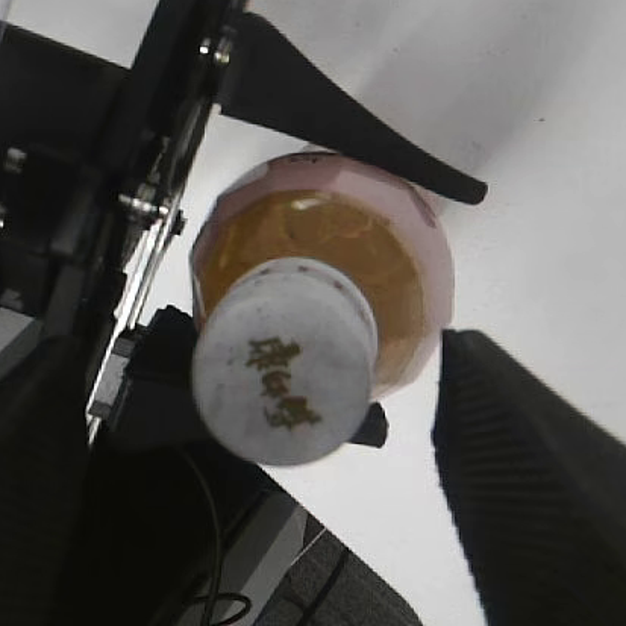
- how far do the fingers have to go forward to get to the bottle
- around 0.5 cm
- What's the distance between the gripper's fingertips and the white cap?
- around 0.7 cm
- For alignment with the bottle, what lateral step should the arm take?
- 1.3 cm right
